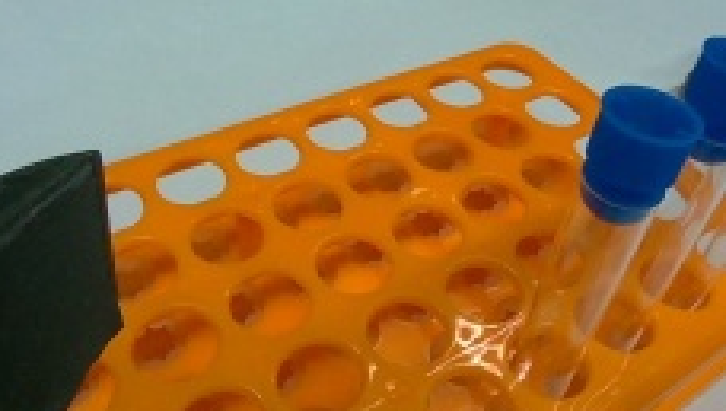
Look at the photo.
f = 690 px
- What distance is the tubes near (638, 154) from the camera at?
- The tubes near (638, 154) lies at roughly 105mm from the camera.
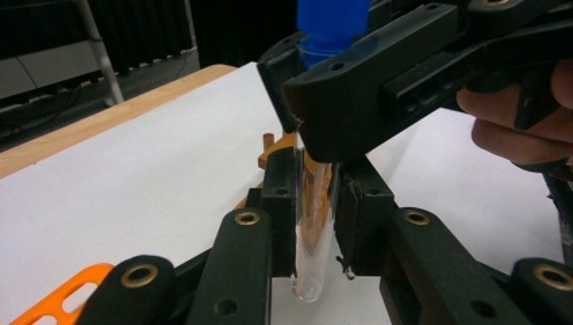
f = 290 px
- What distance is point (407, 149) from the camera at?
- Point (407, 149) lies at roughly 366mm from the camera.
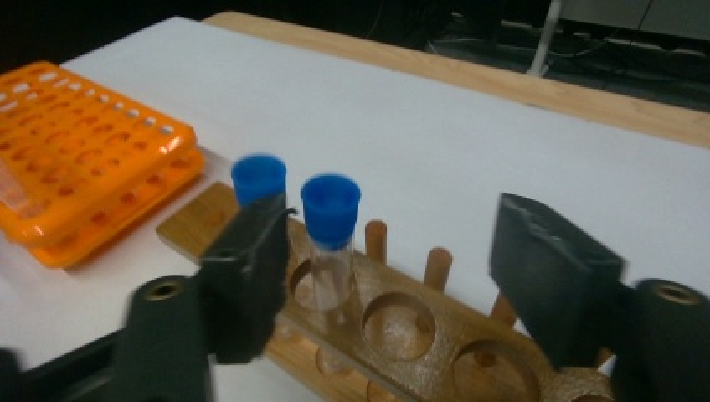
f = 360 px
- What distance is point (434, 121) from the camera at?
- Point (434, 121) lies at roughly 333mm from the camera.
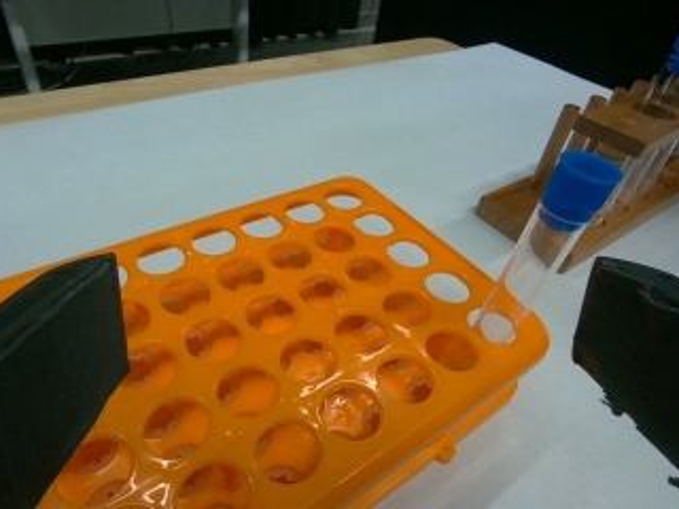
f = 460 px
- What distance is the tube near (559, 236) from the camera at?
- The tube near (559, 236) lies at roughly 139mm from the camera.
